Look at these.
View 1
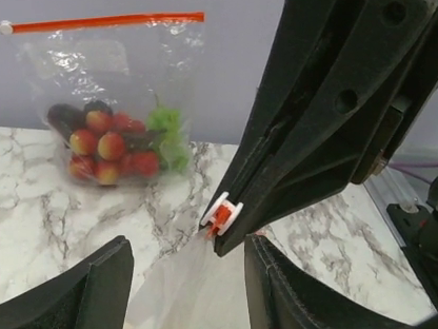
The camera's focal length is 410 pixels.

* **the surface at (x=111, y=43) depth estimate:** 55.6 centimetres
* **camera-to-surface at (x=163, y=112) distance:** 60.2 centimetres
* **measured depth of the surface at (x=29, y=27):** 53.6 centimetres
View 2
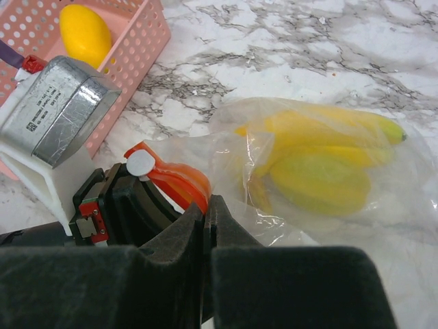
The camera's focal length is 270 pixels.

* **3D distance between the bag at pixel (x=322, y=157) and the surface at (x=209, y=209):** 22.8 centimetres
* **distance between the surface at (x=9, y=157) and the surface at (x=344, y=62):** 37.3 centimetres
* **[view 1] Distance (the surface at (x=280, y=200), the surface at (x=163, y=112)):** 43.6 centimetres
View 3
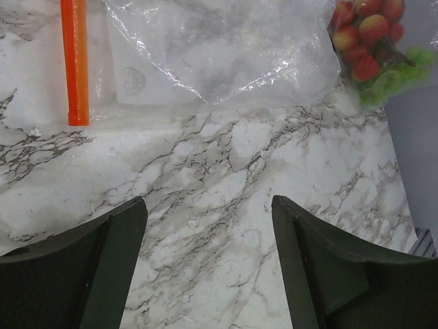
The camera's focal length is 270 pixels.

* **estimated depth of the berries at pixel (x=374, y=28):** 40.0 centimetres
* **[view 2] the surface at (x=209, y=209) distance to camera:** 11.7 centimetres
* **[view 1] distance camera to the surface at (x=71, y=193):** 59.0 centimetres
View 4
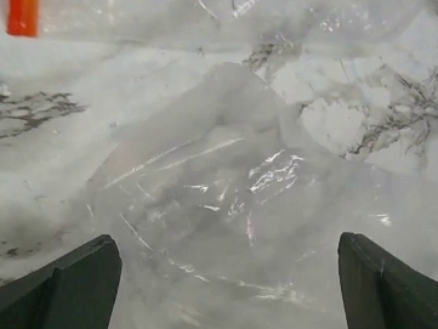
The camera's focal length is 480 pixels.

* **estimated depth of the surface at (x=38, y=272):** 11.1 centimetres
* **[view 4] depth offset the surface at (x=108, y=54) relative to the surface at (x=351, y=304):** 12.4 centimetres
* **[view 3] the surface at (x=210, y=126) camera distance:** 28.1 centimetres
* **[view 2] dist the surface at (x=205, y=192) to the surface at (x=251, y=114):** 22.6 centimetres
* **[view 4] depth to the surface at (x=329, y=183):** 32.5 centimetres
